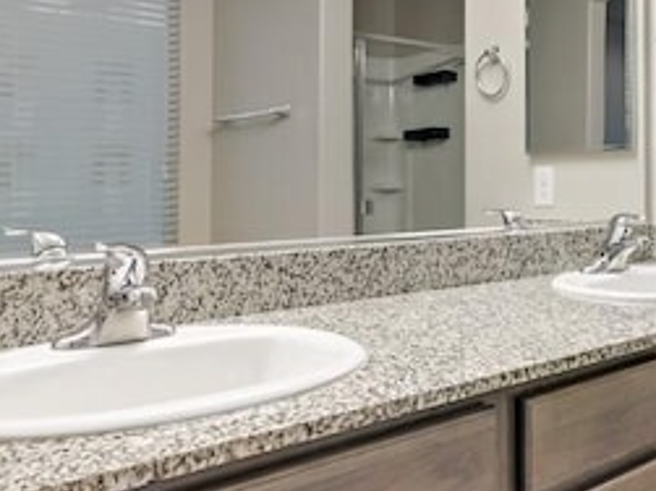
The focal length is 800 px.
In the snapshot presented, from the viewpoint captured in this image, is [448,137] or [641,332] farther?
[448,137]

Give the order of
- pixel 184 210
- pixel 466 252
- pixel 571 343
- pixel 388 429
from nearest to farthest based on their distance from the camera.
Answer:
pixel 388 429 → pixel 571 343 → pixel 184 210 → pixel 466 252

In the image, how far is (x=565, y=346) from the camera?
1088 millimetres

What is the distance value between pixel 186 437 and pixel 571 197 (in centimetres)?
141

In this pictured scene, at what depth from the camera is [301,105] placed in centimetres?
150

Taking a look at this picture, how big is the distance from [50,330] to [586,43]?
56.0 inches

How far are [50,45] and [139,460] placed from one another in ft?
2.43

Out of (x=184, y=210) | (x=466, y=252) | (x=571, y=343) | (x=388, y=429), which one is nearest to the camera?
(x=388, y=429)

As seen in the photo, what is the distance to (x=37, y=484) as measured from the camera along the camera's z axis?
711 millimetres

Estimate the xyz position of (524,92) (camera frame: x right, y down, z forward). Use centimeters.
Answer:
(48, -38, 188)

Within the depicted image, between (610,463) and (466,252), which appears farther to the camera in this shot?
(466,252)

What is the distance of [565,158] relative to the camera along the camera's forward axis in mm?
1947

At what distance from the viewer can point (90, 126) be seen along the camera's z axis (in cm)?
130

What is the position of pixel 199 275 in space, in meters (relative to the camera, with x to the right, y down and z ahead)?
(-0.19, 0.04, 1.37)

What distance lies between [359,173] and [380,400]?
77 centimetres

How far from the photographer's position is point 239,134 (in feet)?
4.68

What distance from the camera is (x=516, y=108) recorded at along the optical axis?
187cm

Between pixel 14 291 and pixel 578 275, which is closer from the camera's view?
pixel 14 291

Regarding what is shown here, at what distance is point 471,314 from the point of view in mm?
1380

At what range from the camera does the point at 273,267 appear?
1.45 metres

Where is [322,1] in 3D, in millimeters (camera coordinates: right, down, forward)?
(-4, -469, 1525)

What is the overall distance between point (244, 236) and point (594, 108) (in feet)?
3.42

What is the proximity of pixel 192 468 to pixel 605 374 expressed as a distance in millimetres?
625
